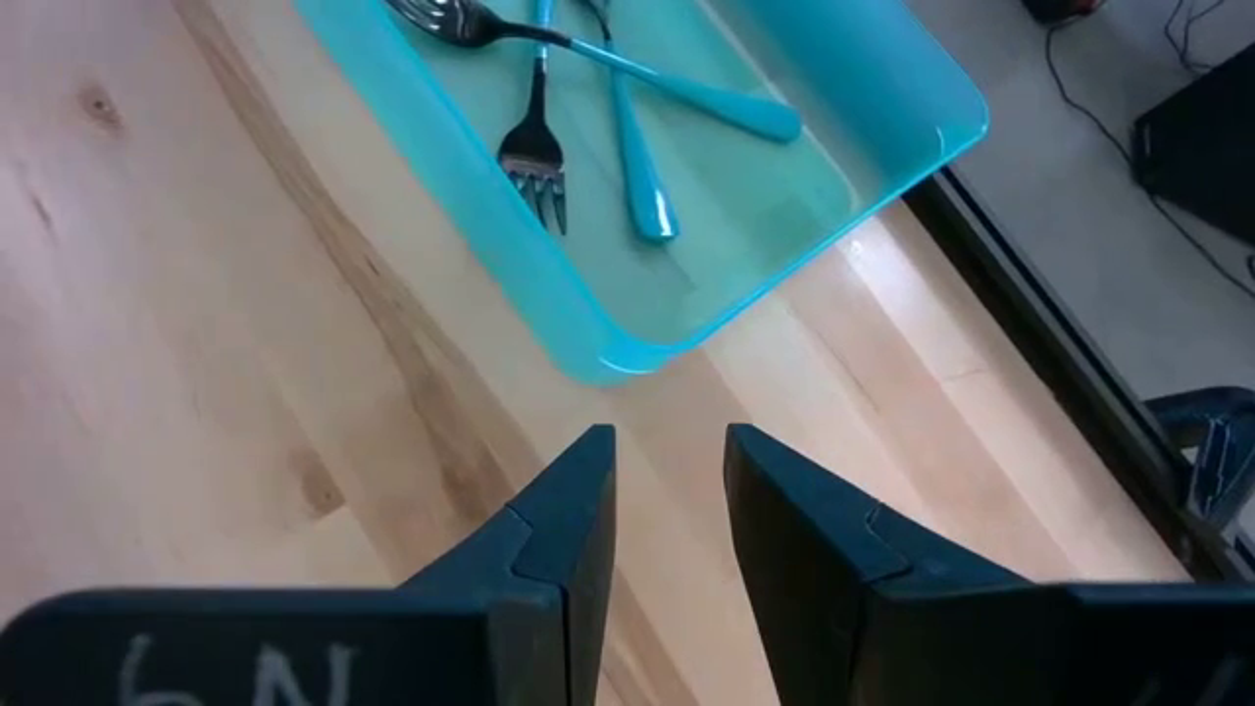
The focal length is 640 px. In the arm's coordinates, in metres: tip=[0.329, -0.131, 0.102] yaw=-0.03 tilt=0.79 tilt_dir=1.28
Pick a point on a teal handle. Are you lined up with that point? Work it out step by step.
Teal handle: at (652, 208)
Going straight down, the gripper lands at: (570, 533)
Offset right in the picture ≈ 0.026 m
Offset up in the picture ≈ 0.122 m
Picture right, in the arm's axes = (cos(yaw), sin(yaw)) = (cos(-0.03), sin(-0.03)) = (1.000, -0.030)
Picture up, in the arm's axes = (-sin(yaw), cos(yaw)) = (0.030, 1.000)
Move = offset right × picture right + offset up × picture up = 0.026 × (1.000, -0.030) + 0.122 × (0.030, 1.000) = (0.030, 0.121) m
Target = tip + move = (0.329, -0.131) + (0.030, 0.121) = (0.359, -0.010) m
Distance to move = √(0.030² + 0.121²) = 0.125 m
Lined up (within 0.02 m)? 0.125 ≥ 0.02, so no
